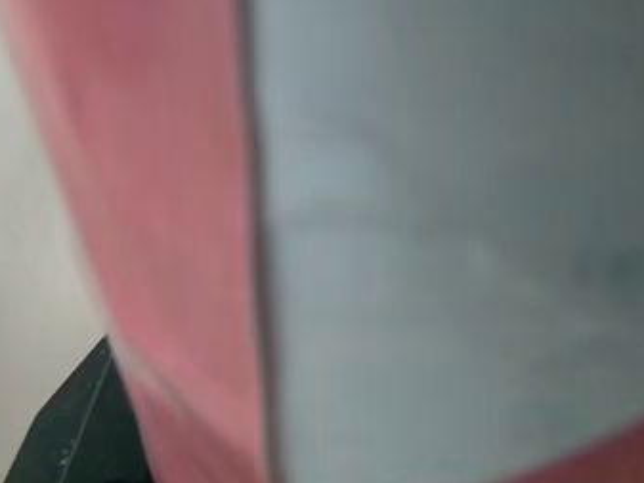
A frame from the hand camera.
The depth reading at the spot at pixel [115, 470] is 0.071 m.
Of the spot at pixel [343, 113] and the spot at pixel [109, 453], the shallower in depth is the spot at pixel [109, 453].
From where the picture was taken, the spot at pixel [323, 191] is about 0.098 m away.
